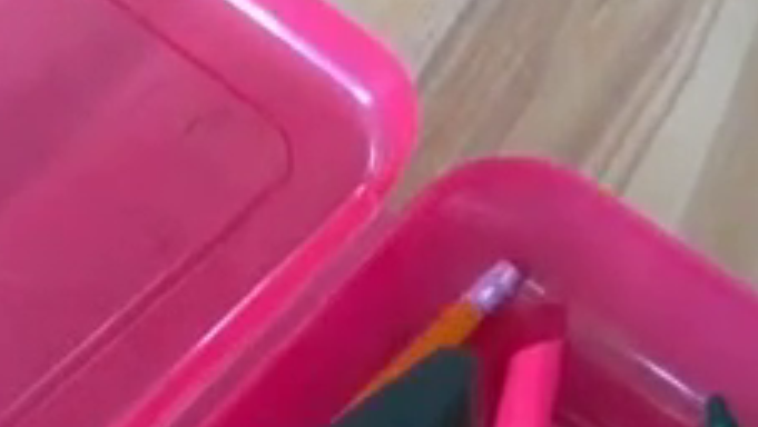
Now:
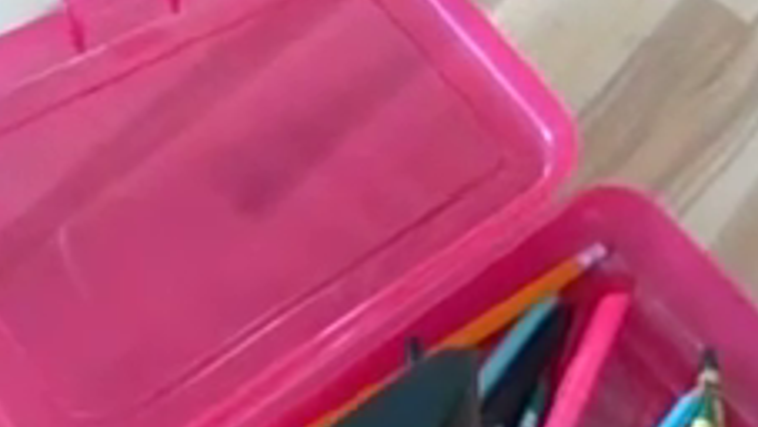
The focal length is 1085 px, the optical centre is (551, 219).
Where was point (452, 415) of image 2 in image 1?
on the gripper
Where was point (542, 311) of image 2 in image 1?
hidden
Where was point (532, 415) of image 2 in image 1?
out of view
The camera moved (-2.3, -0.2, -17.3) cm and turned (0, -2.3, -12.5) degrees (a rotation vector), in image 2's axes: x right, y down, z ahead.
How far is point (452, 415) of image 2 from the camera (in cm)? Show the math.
Same point in image 1: it moves with the camera, so can't triangulate
Depth: about 8.8 cm
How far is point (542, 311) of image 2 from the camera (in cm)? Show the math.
Same point in image 1: hidden, so can't triangulate
Depth: about 38.4 cm
